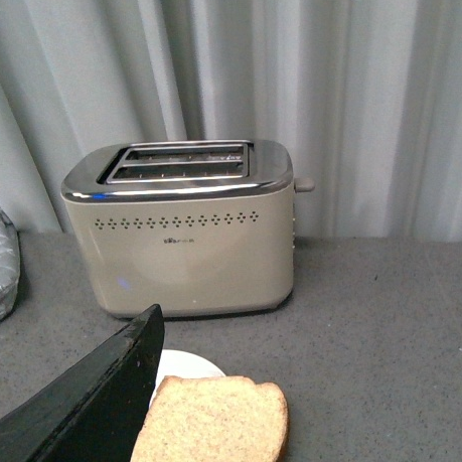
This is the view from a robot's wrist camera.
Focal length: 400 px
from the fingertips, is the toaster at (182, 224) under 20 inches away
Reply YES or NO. YES
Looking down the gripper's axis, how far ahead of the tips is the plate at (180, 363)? 8.7 inches
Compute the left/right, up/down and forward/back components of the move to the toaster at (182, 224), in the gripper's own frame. Left by 4.7 inches, down by 5.6 inches, forward by 11.4 inches
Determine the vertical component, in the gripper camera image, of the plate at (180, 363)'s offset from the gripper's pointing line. Down by 10.8 inches
